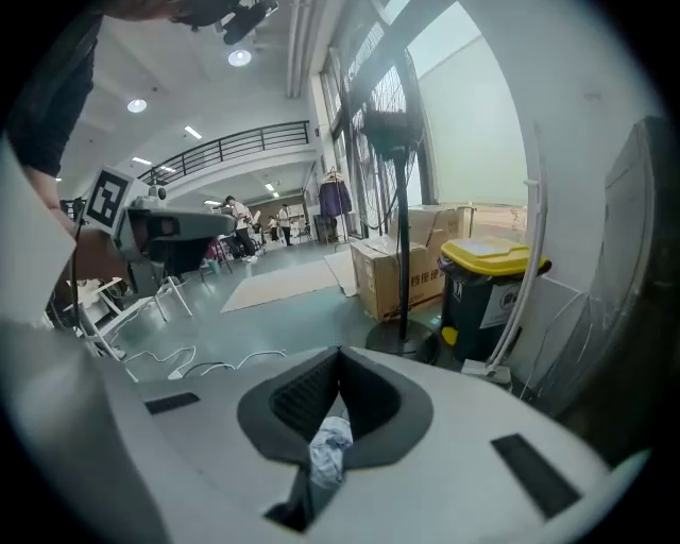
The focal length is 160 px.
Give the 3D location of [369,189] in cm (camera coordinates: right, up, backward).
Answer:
(45.5, 120.8, -226.1)

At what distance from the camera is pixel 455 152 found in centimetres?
90.0

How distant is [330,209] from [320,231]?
1293mm

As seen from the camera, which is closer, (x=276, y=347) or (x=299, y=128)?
(x=276, y=347)

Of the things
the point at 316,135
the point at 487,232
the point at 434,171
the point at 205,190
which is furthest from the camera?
the point at 205,190

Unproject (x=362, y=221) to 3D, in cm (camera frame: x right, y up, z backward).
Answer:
(41.4, 83.6, -272.4)

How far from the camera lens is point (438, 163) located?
3.577ft

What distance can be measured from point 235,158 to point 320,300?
4.264 m

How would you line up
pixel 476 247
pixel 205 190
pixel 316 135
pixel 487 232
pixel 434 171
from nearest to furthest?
pixel 476 247 → pixel 487 232 → pixel 434 171 → pixel 316 135 → pixel 205 190

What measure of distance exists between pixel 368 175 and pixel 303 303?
6.681 feet

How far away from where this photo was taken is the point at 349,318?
1108mm

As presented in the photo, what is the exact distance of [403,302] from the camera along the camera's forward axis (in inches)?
27.65

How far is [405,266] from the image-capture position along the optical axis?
64.1 cm

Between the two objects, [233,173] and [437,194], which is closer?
[437,194]

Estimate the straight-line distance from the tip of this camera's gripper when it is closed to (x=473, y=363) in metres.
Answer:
0.805

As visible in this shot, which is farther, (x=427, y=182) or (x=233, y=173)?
(x=233, y=173)

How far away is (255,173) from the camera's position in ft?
12.502

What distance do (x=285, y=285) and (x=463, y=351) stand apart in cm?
173.1

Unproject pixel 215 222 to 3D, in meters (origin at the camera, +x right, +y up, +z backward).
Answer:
(-0.153, 0.057, -0.164)

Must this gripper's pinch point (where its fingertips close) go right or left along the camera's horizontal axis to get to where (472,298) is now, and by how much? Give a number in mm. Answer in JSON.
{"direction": "right", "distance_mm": 540}

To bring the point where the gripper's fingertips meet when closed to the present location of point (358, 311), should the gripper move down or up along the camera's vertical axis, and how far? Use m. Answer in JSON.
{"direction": "down", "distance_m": 0.265}

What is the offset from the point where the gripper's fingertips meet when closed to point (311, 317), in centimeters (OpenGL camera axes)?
(-20.2, -31.4, -107.2)

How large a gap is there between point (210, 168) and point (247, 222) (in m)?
1.966

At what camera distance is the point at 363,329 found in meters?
0.979

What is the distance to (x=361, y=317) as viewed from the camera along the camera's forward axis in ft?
3.608

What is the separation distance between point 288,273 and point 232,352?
1.368m

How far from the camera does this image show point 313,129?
123.80 inches
